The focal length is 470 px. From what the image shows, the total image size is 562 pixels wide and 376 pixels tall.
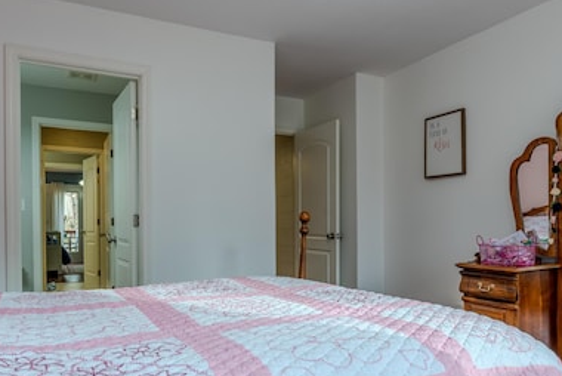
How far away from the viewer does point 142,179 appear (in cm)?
321

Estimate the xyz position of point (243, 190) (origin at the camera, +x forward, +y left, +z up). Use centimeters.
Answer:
(351, 28, -3)

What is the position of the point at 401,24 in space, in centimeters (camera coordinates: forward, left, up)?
(327, -83, 111)

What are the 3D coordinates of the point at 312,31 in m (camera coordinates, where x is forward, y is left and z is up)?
(3.44, -0.23, 1.10)

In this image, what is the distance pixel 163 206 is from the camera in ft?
10.6

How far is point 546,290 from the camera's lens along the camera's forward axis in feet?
8.70

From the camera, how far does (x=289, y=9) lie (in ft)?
10.2

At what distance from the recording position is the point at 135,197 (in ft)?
10.9

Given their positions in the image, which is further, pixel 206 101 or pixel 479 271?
pixel 206 101

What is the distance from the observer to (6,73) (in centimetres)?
287

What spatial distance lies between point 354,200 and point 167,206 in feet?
5.83

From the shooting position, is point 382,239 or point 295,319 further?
point 382,239

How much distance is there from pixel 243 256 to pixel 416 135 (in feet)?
5.87

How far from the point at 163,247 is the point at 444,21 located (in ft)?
8.05

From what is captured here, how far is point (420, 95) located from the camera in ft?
13.0

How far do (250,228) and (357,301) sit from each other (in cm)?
209

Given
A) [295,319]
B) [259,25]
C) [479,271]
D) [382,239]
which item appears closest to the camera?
[295,319]

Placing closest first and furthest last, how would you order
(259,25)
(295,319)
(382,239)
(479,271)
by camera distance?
(295,319) < (479,271) < (259,25) < (382,239)

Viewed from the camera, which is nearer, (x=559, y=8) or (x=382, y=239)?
(x=559, y=8)

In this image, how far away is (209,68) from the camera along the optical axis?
11.4 ft

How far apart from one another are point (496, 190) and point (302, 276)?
5.39 feet

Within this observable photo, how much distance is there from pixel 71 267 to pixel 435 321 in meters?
9.65

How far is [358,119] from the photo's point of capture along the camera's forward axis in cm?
430
